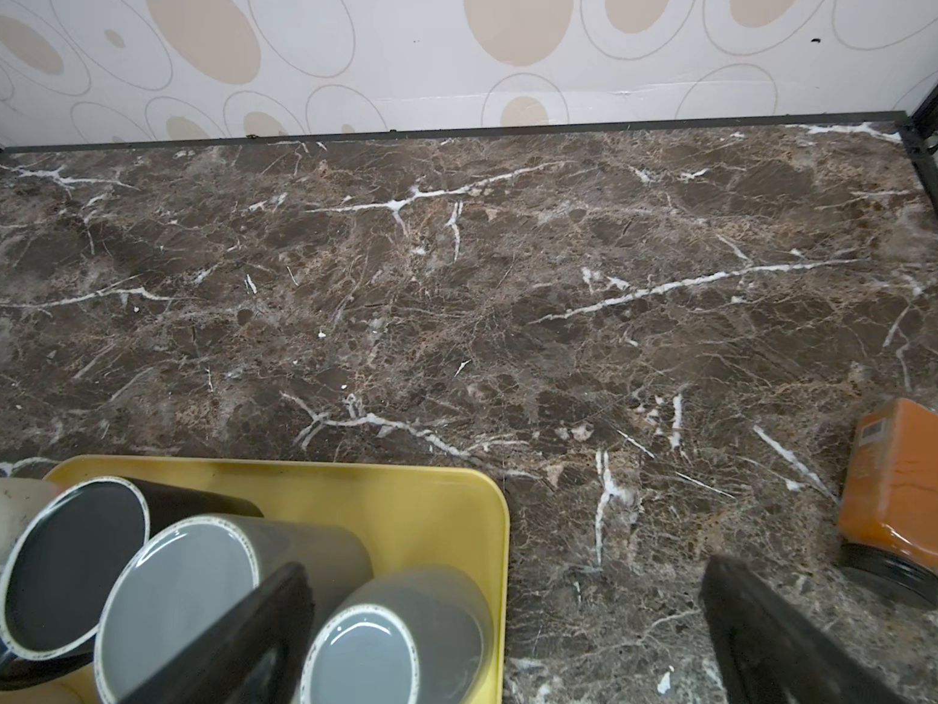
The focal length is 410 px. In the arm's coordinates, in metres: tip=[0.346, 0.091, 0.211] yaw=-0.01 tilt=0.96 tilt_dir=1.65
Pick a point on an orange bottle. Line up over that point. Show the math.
Orange bottle: pixel (903, 485)
Going straight down, the gripper lands at: (540, 579)
Gap right in the image: about 0.213 m
Gap up in the image: about 0.043 m
Image right, in the arm's axes = (cos(yaw), sin(yaw)) = (cos(-0.01), sin(-0.01)) = (1.000, -0.010)
Image up, in the arm's axes = (-sin(yaw), cos(yaw)) = (0.010, 1.000)
Move = gap right * image right + gap up * image up = 0.213 * (1.000, -0.010) + 0.043 * (0.010, 1.000) = (0.213, 0.041) m
New position = tip + move = (0.346, 0.091) + (0.213, 0.041) = (0.559, 0.132) m
Distance to move = sqrt(0.213^2 + 0.041^2) = 0.217 m
Lined up already (within 0.02 m)? 0.217 >= 0.02, so no
